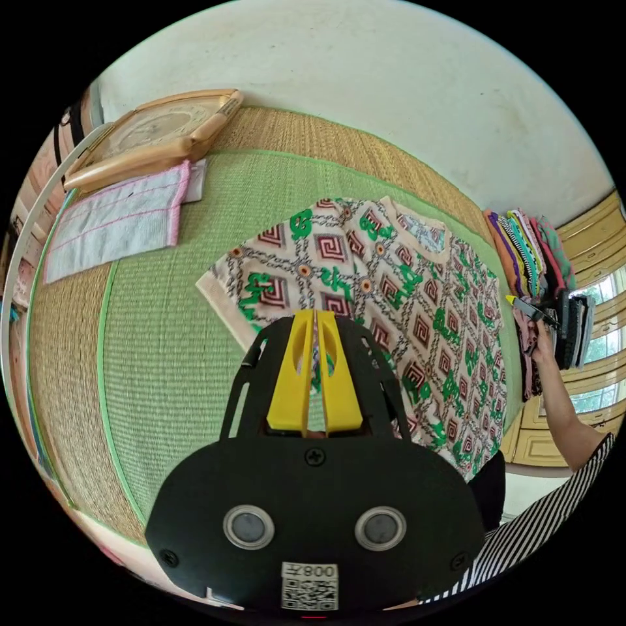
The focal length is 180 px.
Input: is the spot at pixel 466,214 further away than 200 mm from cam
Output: yes
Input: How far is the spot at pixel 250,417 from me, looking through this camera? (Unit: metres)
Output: 0.062 m
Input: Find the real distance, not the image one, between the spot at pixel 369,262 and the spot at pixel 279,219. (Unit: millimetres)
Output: 127 mm
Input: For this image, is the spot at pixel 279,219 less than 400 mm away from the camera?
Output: yes
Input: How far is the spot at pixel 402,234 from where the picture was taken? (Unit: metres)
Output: 0.263 m
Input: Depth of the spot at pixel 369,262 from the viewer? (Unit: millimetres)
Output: 229 mm
